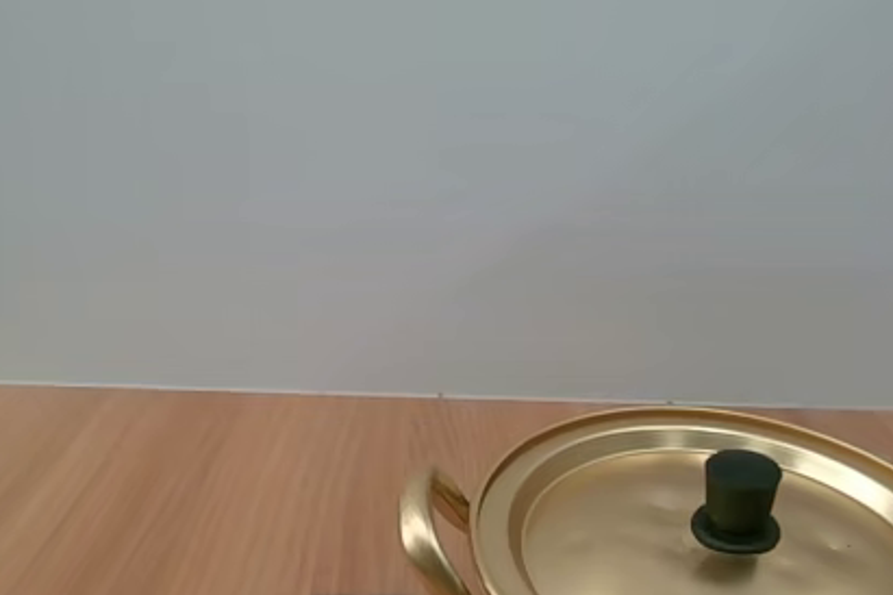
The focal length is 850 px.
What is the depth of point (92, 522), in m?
0.398
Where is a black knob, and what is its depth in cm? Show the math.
Position in the image: (733, 522)
Endpoints: (734, 553), (738, 451)
Span in pixels = sqrt((738 - 734)^2 + (553 - 451)^2) = 102 px
Physical span: about 3.2 cm
Depth = focal length * physical span / span in pixels = 850 * 3.2 / 102 = 26.7 cm
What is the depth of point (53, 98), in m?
0.438
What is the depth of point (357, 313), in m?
0.493
